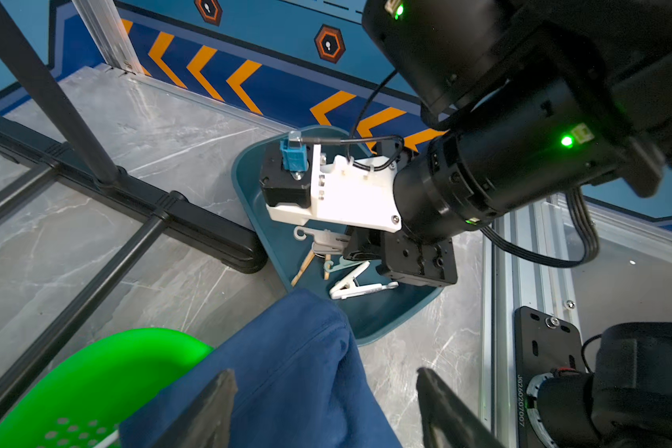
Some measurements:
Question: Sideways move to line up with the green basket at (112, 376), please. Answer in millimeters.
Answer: Left 144 millimeters.

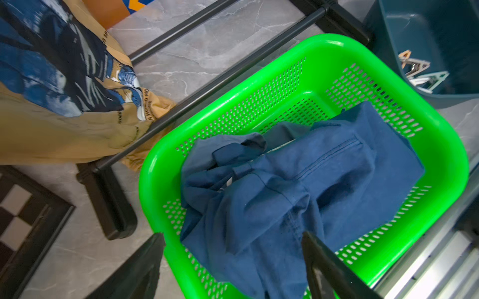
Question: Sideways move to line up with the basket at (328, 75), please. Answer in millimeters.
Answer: Right 167 millimeters.

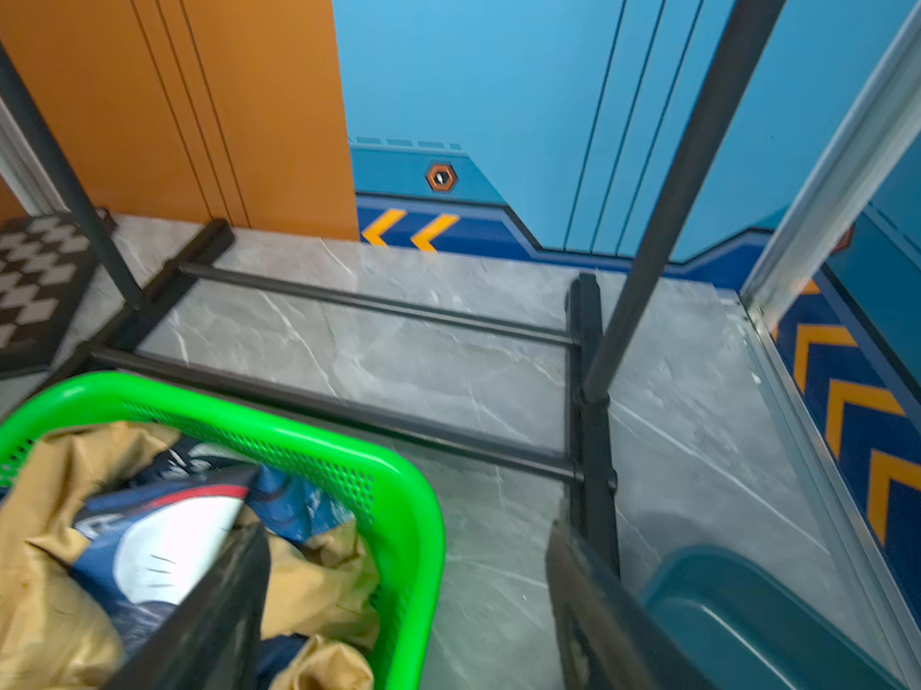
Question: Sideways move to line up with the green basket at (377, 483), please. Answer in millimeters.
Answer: Left 26 millimeters.

